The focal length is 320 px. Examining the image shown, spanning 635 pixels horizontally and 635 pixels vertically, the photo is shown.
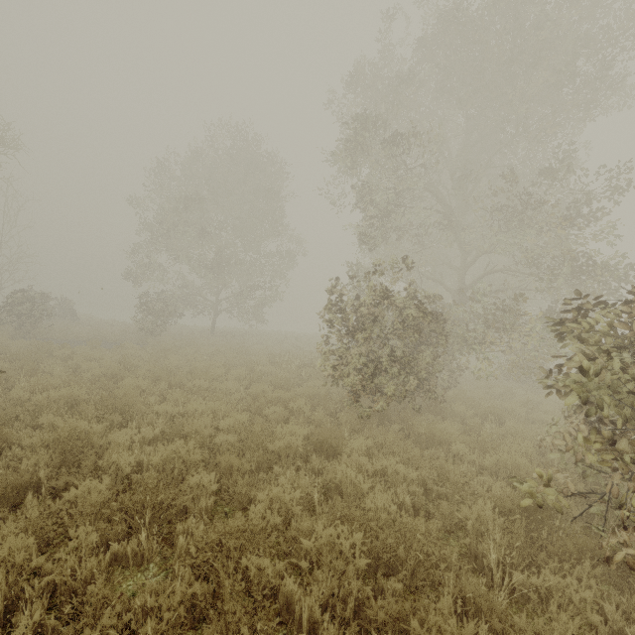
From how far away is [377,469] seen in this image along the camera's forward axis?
4.95m

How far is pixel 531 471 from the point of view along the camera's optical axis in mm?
5223

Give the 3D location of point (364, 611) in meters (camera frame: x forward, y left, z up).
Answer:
(2.92, -0.43, -2.70)

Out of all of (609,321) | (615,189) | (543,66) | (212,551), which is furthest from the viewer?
(543,66)

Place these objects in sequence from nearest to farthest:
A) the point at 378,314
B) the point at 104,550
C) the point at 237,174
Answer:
the point at 104,550
the point at 378,314
the point at 237,174

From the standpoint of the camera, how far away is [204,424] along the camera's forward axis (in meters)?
6.37

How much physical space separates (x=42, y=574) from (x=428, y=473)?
493 cm

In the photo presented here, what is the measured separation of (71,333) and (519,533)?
24.0m

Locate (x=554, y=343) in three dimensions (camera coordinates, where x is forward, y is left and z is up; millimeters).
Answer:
(10352, -7715, -857)

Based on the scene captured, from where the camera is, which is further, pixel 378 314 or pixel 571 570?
pixel 378 314

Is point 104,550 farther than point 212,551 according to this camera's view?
Yes

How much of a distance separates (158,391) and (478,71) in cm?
1608

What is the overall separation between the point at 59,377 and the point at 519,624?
10992 mm

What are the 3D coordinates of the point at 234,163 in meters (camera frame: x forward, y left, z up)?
(22.61, 5.90, 10.99)

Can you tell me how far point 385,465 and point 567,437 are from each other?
2.73 metres

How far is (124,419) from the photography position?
7.09 metres

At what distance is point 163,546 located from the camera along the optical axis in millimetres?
3664

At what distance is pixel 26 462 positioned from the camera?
14.2 ft

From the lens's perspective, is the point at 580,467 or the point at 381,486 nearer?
the point at 381,486

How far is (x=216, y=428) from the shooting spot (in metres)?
6.91

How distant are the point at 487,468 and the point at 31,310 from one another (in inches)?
941

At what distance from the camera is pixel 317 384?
34.0ft

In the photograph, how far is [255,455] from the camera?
538 centimetres
